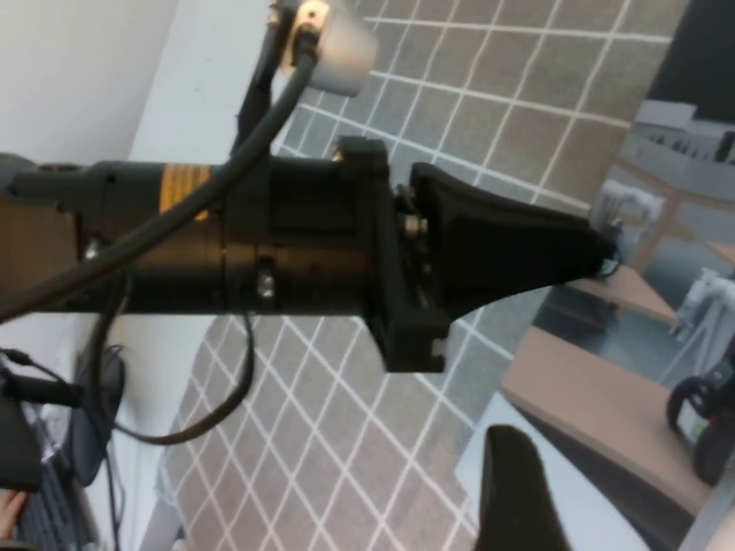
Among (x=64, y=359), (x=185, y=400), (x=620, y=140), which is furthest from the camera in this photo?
(x=64, y=359)

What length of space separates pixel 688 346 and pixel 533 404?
7.2 centimetres

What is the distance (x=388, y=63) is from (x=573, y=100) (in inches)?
7.29

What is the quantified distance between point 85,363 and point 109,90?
502 millimetres

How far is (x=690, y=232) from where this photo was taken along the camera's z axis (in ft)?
0.834

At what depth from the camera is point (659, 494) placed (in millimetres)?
240

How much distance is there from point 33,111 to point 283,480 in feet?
3.208

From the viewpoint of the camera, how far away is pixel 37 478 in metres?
0.691

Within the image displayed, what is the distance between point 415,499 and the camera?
356 millimetres

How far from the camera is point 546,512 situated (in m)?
0.089

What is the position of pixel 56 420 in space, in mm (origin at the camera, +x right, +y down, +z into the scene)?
(-432, 183, 986)

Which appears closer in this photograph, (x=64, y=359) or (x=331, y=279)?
(x=331, y=279)

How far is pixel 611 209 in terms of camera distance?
286mm

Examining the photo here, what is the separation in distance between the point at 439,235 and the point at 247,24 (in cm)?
61.7

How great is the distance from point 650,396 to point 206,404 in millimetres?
434

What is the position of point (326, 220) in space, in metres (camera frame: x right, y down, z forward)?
(-0.013, -0.023, 0.230)

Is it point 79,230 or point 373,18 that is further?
point 373,18

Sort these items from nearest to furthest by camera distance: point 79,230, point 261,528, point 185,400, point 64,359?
point 79,230 → point 261,528 → point 185,400 → point 64,359

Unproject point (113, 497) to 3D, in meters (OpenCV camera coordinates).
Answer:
(-0.265, 0.218, 0.739)

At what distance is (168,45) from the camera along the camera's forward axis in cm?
105.9

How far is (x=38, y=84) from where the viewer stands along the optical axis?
45.59 inches

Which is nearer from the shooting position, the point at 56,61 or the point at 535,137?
the point at 535,137

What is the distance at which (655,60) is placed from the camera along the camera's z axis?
29.8cm
